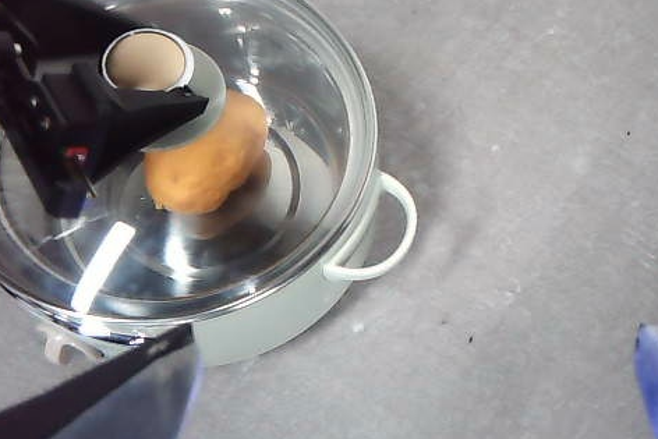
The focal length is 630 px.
The straight-line distance between the gripper tips and the potato @ <205, 162> is 12.1 inches.
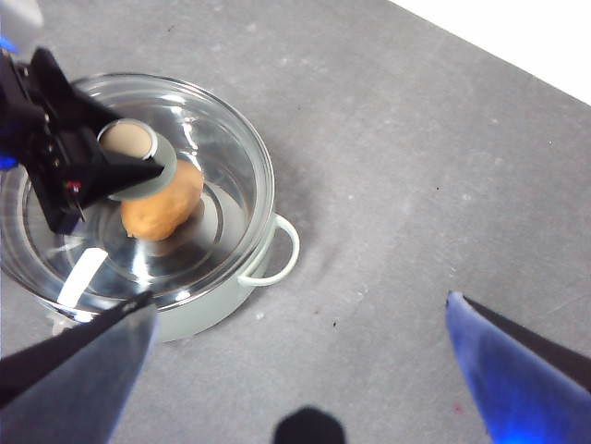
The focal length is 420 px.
The straight-line distance between the gripper tips and the potato @ <162, 202> is 12.1 inches.
